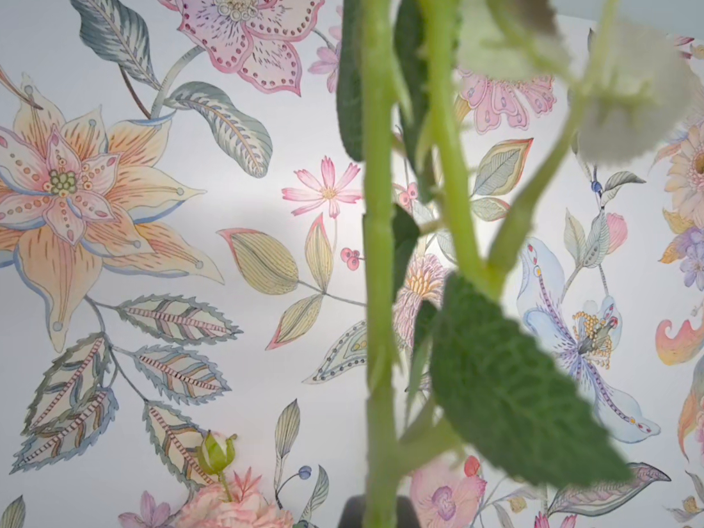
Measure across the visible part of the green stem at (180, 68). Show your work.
Real size ≈ 7.4 cm
Edges: (150, 112), (197, 45)
Size in pixels = √((197 − 150)² + (112 − 45)²) = 82 px
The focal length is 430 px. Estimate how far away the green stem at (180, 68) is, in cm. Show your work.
Distance = focal length × real size ÷ size in pixels = 430 × 7.4 ÷ 82 = 38.8 cm
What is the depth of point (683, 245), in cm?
53.3
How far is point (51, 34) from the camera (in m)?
0.378
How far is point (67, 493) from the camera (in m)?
0.365
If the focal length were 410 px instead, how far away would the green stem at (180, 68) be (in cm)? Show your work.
Distance = focal length × real size ÷ size in pixels = 410 × 7.4 ÷ 82 = 37.0 cm
